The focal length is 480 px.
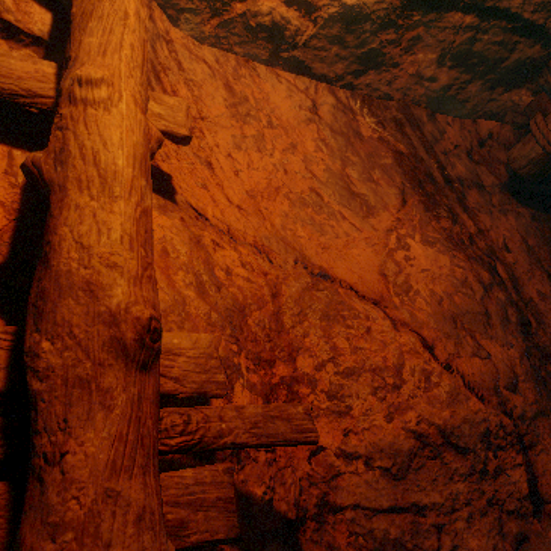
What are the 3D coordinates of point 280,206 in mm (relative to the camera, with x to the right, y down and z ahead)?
(39, -448, 3252)

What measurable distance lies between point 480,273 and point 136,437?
116 inches

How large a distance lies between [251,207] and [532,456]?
2.31 metres

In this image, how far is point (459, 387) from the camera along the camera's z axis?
8.78 ft

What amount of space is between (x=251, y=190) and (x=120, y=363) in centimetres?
199

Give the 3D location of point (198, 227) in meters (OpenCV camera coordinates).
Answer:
(-0.40, -0.25, 2.63)

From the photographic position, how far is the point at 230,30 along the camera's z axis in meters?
3.54

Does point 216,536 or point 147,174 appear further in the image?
point 147,174

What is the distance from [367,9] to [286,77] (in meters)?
0.74

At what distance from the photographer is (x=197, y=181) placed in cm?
299

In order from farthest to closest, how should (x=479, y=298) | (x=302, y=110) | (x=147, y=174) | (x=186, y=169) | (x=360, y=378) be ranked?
(x=302, y=110) > (x=479, y=298) > (x=186, y=169) > (x=360, y=378) > (x=147, y=174)

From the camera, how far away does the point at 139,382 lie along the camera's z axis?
4.64 ft

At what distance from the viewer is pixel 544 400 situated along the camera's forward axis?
10.2ft

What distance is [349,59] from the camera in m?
3.87

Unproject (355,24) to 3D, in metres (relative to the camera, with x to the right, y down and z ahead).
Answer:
(0.59, -1.79, 3.62)

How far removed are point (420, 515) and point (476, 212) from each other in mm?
2572

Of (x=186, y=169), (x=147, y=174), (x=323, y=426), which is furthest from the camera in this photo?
(x=186, y=169)

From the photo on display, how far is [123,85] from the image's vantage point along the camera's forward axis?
2.01 m

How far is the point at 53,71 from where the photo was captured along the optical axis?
2237mm

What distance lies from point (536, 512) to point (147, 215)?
2692 mm

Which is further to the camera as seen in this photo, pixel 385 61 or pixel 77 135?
pixel 385 61

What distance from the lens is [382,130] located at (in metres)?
4.07

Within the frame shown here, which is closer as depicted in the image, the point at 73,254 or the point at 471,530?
the point at 73,254
